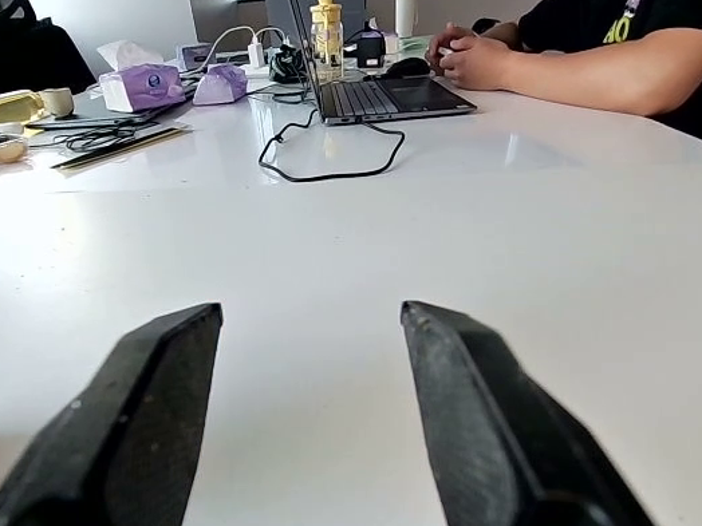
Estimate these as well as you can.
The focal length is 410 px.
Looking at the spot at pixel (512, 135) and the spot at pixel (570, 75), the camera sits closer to the spot at pixel (512, 135).
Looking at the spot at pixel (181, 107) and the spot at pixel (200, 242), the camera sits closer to the spot at pixel (200, 242).
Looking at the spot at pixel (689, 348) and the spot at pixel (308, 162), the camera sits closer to the spot at pixel (689, 348).
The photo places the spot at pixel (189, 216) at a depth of 38.3 cm.
